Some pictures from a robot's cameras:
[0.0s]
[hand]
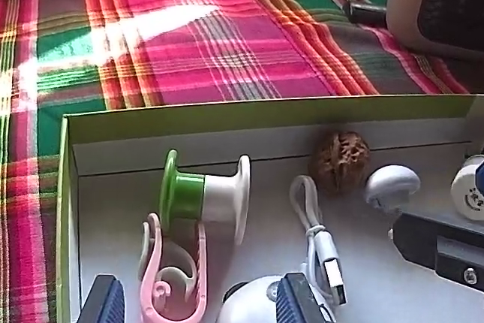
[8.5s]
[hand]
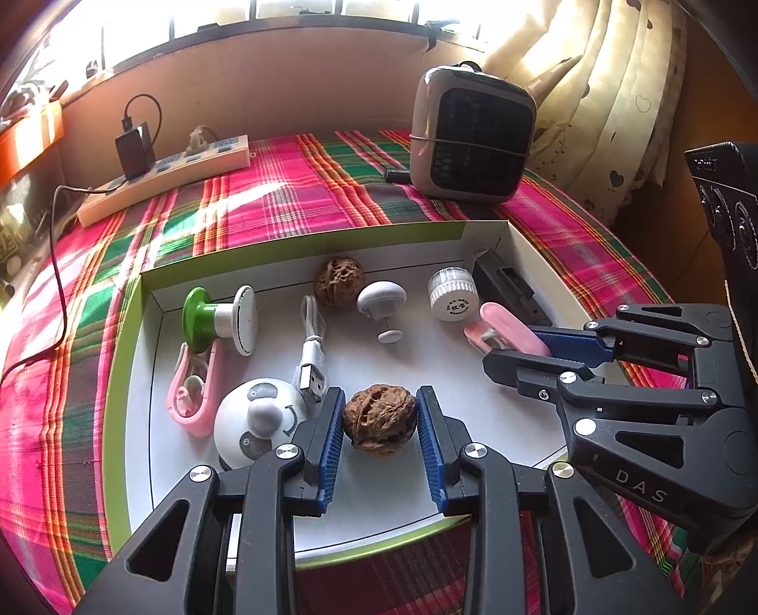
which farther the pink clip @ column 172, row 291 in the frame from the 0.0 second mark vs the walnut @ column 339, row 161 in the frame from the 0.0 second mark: The walnut.
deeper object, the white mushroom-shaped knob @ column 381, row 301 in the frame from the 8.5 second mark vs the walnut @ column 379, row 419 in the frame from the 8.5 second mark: The white mushroom-shaped knob.
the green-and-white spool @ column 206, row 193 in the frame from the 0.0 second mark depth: 16.6 centimetres.
